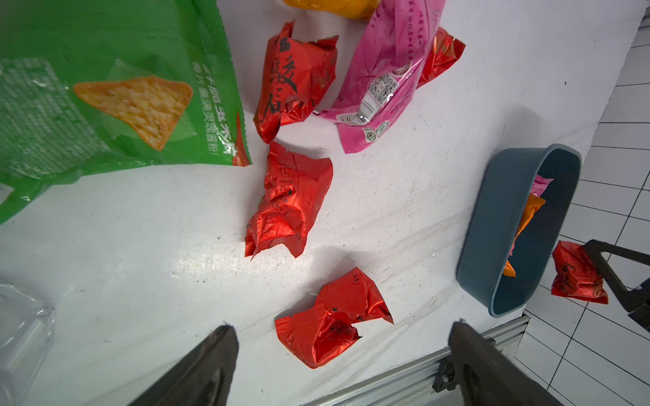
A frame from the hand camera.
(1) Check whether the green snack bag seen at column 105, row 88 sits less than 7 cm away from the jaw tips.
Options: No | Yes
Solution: No
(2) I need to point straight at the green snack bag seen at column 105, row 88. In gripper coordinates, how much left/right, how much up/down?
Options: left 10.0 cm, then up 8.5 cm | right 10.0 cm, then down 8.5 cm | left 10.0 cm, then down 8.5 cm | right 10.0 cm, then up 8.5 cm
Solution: left 10.0 cm, then up 8.5 cm
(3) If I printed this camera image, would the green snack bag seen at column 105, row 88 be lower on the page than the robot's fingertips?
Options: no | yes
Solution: no
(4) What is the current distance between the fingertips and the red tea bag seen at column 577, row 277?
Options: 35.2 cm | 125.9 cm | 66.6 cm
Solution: 35.2 cm
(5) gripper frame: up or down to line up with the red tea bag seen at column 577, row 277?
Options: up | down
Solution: down
